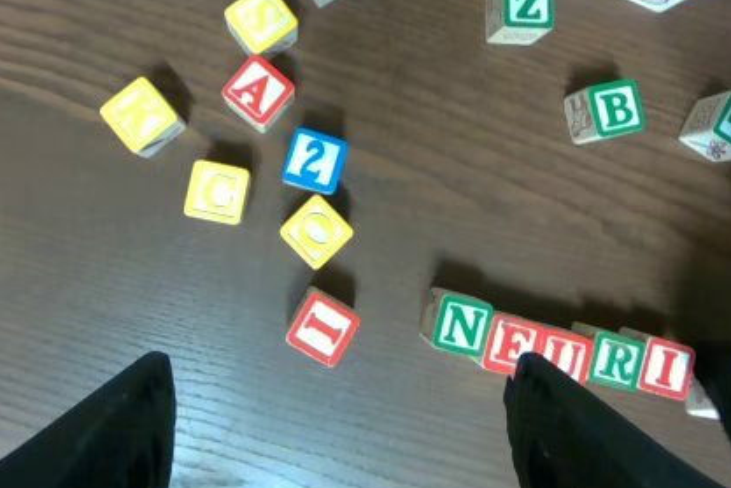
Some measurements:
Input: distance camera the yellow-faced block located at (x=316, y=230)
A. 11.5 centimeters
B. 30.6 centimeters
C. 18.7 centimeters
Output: B. 30.6 centimeters
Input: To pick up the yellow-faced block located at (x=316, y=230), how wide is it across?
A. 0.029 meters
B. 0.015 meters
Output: A. 0.029 meters
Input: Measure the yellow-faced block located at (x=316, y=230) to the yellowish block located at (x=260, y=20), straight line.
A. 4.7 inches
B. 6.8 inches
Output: A. 4.7 inches
